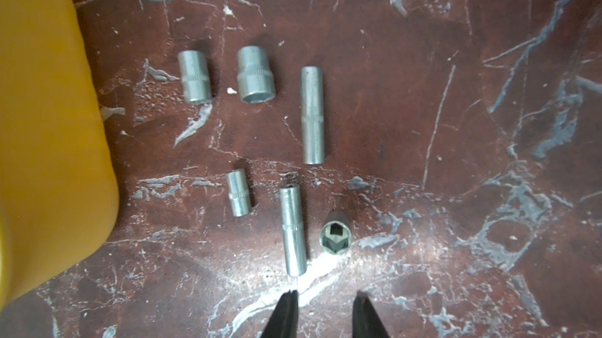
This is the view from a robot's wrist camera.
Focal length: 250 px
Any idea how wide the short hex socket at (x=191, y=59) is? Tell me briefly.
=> Side to side, the width of the short hex socket at (x=191, y=59) is about 1.4 centimetres.
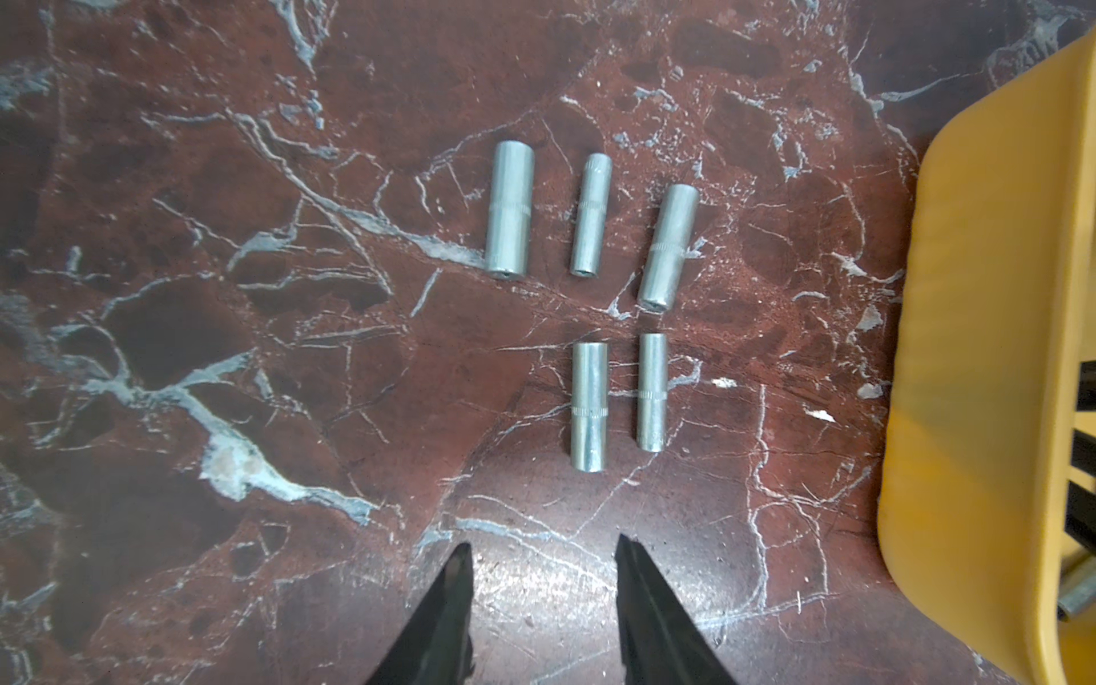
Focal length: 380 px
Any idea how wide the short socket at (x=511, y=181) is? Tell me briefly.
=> Side to side, the width of the short socket at (x=511, y=181) is about 1.6 centimetres.
